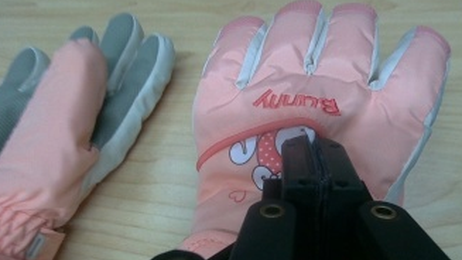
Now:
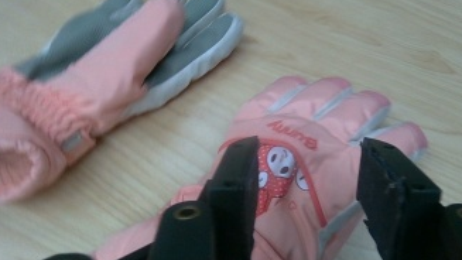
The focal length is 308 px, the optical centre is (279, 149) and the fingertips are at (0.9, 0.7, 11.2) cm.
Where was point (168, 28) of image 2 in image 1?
[92, 74]
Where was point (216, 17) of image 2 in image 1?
[140, 44]
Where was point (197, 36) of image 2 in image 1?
[127, 71]
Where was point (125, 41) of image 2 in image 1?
[48, 108]
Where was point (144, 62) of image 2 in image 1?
[82, 121]
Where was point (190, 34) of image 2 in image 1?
[119, 73]
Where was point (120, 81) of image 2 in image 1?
[63, 153]
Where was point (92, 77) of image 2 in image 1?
[27, 163]
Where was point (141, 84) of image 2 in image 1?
[89, 146]
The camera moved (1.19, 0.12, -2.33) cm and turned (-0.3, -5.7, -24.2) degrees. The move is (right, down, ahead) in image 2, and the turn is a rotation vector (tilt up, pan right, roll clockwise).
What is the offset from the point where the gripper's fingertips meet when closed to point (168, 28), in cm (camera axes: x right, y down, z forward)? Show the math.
In image 1: (92, 74)
Lens distortion: small
Corrected for the turn = (92, 74) rotated by (0.3, 5.7, 24.2) degrees = (175, 15)
Shift in y = 15 − 28 = -13 px
Pixels from centre = 15 − 149 = -134 px
Depth = (focal length × move down − pixels from centre × move ahead) ÷ shift = (308 × 0.12 − (-134) × (-2.33)) ÷ (-13) = (36.96 − 312.22) ÷ (-13) = -275.26 ÷ (-13) = 21.2 cm
Right of the camera = (x − centre x) × depth ÷ focal length = (168 − 279) × 21.2 ÷ 308 = -7.6 cm
Down from the camera = (y − centre y) × depth ÷ focal length = (28 − 149) × 21.2 ÷ 308 = -8.3 cm
From the fingertips = (right, down, depth) − fingertips = (-7.6, -8.3, 21.2) − (0.9, 0.7, 11.2) = (-8.5, -9.0, 10.0) cm
Between the fingers? no
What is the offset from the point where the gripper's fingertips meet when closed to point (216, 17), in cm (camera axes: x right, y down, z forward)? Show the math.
In image 1: (140, 44)
Lens distortion: small
Corrected for the turn = (140, 44) rotated by (0.3, 5.7, 24.2) degrees = (227, 5)
Shift in y = 5 − 17 = -12 px
Pixels from centre = 5 − 149 = -144 px
Depth = (focal length × move down − pixels from centre × move ahead) ÷ shift = (308 × 0.12 − (-144) × (-2.33)) ÷ (-12) = (36.96 − 335.52) ÷ (-12) = -298.56 ÷ (-12) = 24.9 cm
Right of the camera = (x − centre x) × depth ÷ focal length = (216 − 279) × 24.9 ÷ 308 = -5.1 cm
Down from the camera = (y − centre y) × depth ÷ focal length = (17 − 149) × 24.9 ÷ 308 = -10.7 cm
From the fingertips = (right, down, depth) − fingertips = (-5.1, -10.7, 24.9) − (0.9, 0.7, 11.2) = (-6.0, -11.4, 13.7) cm
Between the fingers? no
